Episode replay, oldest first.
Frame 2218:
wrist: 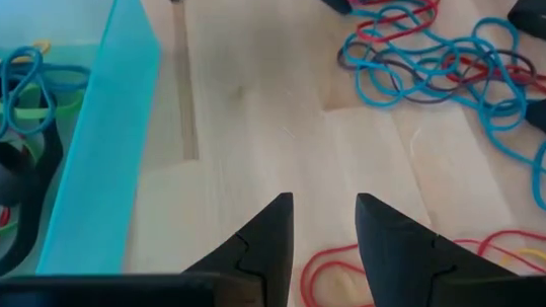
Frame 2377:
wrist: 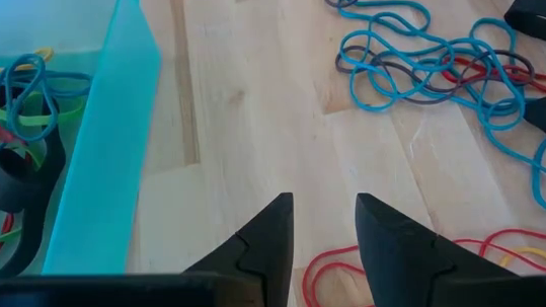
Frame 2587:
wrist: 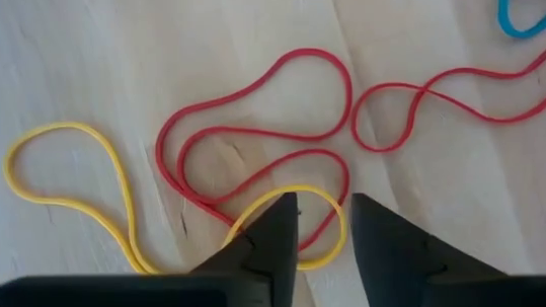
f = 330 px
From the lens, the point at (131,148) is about 12.9 cm away.
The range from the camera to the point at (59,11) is 12.8 cm.
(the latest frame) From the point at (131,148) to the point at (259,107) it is 5.1 cm.
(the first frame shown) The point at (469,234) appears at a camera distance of 17.9 cm.
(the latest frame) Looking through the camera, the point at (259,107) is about 12.8 cm away.
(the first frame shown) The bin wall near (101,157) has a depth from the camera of 18.1 cm.
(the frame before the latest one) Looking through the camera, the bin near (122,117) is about 20.2 cm away.
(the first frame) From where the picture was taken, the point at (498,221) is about 17.9 cm away.
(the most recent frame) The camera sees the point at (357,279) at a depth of 12.9 cm.
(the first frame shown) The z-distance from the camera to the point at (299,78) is 23.4 cm.
